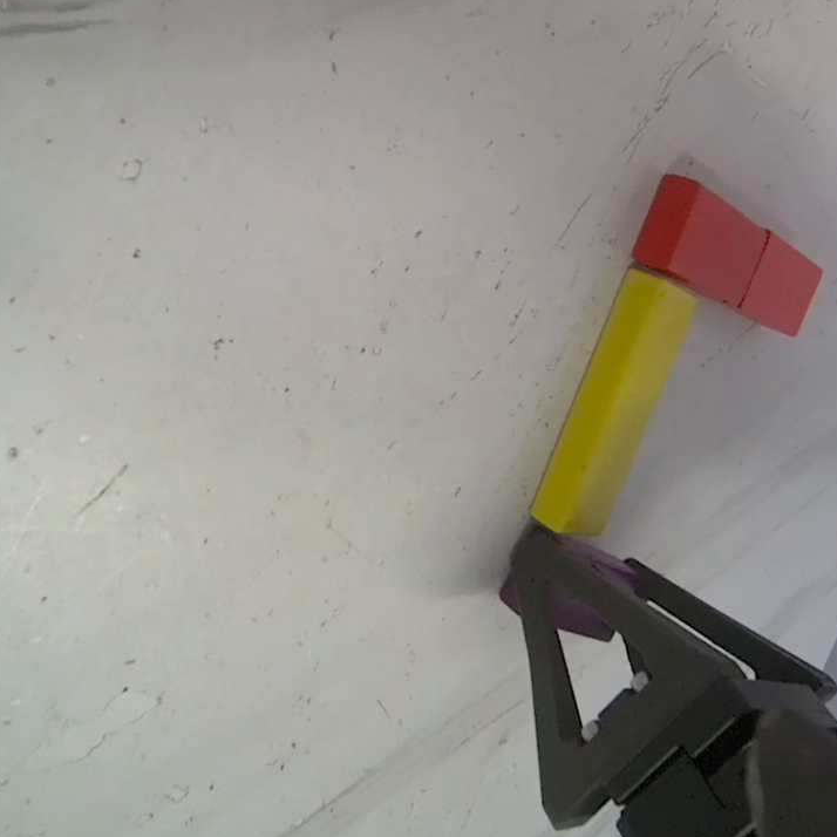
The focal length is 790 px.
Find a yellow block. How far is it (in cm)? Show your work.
Location: (647, 322)
Opposite edges: (562, 532), (666, 280)
Size in the image = sqrt((666 - 562)^2 + (532 - 280)^2) = 273 px
True size: about 8.8 cm
Depth = focal length * true size / size in the image = 790 * 8.8 / 273 = 25.5 cm
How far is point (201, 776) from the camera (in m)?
0.222
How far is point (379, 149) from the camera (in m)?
0.191
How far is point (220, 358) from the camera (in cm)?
18.3
